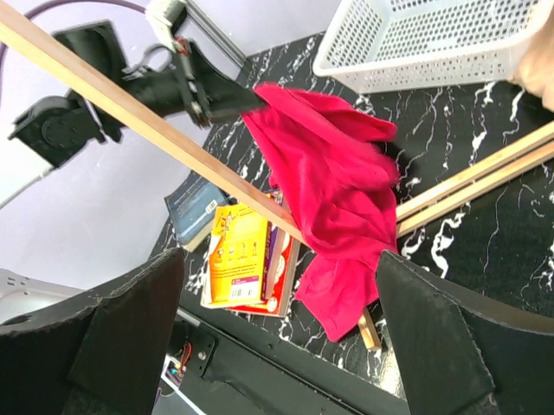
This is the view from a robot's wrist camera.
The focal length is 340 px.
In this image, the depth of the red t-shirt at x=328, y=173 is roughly 45.3 centimeters.
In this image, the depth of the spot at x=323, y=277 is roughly 47.7 centimeters.
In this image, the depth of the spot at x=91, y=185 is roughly 80.3 centimeters.
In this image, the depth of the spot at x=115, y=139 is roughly 43.2 centimeters.
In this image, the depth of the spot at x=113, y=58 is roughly 37.7 centimeters.
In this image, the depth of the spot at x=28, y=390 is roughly 6.1 centimeters.
